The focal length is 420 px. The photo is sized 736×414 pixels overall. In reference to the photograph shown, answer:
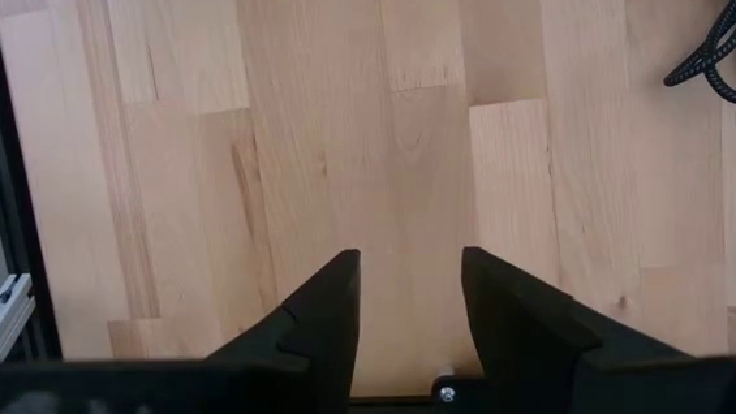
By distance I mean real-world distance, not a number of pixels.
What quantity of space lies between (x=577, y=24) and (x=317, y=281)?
0.239m

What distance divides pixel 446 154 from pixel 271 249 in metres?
0.133

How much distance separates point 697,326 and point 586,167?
0.120 m

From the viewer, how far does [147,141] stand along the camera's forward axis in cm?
29.0

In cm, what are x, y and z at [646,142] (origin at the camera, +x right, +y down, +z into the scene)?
(16.5, -3.8, 24.5)

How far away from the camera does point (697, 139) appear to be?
0.790 ft

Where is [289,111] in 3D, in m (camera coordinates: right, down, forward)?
(-0.051, -0.062, 0.273)

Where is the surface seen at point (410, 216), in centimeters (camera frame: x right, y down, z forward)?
(2.8, 0.6, 27.2)

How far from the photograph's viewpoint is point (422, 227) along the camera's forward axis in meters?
0.272

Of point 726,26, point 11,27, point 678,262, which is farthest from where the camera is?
point 11,27

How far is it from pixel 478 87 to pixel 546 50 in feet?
0.145

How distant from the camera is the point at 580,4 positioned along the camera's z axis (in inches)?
9.42

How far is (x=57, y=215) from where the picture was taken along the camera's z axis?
0.308 m

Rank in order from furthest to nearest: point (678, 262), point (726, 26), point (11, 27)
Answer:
1. point (11, 27)
2. point (678, 262)
3. point (726, 26)

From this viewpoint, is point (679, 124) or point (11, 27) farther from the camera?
point (11, 27)

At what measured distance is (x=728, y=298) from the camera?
0.251 m

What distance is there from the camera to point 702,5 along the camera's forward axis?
230mm

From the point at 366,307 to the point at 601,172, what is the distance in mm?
170

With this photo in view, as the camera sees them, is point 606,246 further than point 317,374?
Yes

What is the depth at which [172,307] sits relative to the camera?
306 mm

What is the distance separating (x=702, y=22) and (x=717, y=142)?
0.225ft

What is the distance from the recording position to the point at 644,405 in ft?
0.154
